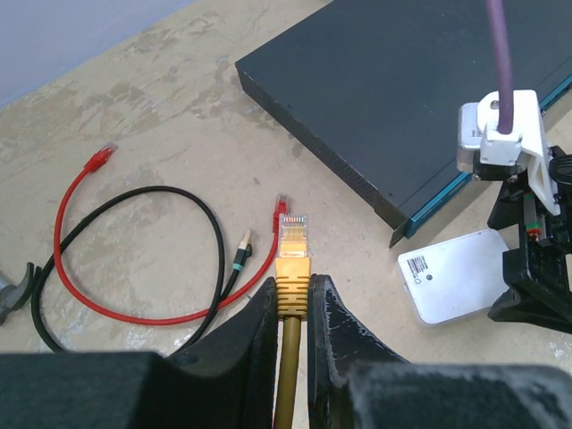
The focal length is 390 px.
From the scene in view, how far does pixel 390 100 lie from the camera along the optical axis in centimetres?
41.5

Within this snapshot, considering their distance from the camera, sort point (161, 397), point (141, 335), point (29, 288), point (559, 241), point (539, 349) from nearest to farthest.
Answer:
point (161, 397)
point (559, 241)
point (539, 349)
point (141, 335)
point (29, 288)

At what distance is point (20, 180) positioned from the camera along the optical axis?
488 millimetres

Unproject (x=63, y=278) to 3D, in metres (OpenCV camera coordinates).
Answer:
(-0.221, 0.064, 0.403)

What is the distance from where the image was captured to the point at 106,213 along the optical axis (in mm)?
451

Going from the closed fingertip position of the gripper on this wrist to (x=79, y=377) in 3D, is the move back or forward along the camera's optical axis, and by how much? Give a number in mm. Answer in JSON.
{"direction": "back", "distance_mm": 114}

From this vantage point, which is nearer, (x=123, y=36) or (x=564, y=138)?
(x=564, y=138)

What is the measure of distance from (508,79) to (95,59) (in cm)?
57.0

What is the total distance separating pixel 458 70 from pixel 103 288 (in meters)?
0.453

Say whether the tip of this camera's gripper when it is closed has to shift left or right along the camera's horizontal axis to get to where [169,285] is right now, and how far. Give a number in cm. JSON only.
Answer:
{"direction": "left", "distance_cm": 12.3}

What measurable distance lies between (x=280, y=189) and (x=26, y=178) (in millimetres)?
311

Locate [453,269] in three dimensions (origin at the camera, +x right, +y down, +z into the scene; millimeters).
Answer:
(156, 51, 343)

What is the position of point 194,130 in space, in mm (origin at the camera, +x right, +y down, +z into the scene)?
(-112, -103, 489)

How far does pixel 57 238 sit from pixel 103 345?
13.1 cm

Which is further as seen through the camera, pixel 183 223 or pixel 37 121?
pixel 37 121

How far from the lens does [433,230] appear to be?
0.387 meters

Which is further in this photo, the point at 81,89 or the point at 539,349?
the point at 81,89

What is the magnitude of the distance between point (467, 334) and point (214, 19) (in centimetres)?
54.4

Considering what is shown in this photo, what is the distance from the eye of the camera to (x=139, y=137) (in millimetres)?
496

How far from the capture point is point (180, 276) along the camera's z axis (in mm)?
403

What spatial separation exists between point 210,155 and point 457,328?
1.082 feet

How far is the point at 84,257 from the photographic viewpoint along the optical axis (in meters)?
0.428

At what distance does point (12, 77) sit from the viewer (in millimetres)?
539

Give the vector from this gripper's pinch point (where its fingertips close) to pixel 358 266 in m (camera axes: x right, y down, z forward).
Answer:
(0.068, 0.027, 0.232)

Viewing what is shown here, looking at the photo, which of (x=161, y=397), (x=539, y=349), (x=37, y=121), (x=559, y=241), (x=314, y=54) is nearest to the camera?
(x=161, y=397)

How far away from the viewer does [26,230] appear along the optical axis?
0.455 meters

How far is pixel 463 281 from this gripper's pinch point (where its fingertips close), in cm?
24.8
